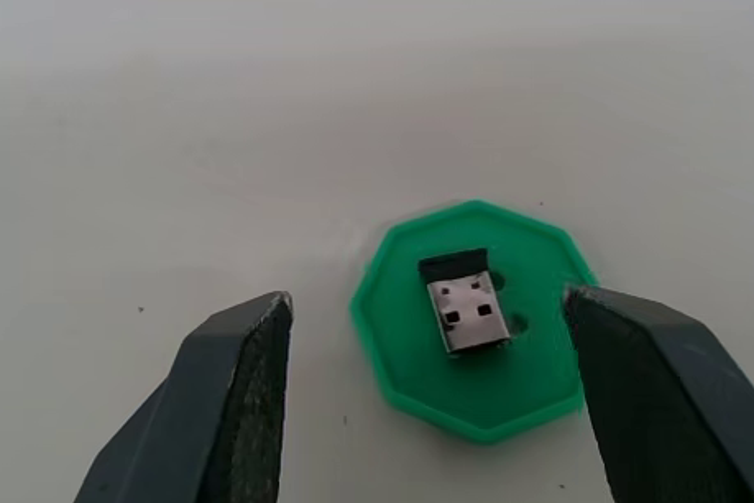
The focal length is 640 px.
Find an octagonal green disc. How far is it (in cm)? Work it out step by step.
Position in the image: (490, 393)
Edges: (371, 362), (591, 276)
Apparent size = sqrt((591 - 371)^2 + (362 - 276)^2) = 236 px
Actual size ≈ 4.8 cm
Distance = focal length * actual size / apparent size = 640 * 4.8 / 236 = 13.0 cm
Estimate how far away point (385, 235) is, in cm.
13.9
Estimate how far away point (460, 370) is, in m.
0.122
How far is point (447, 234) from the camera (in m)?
0.140
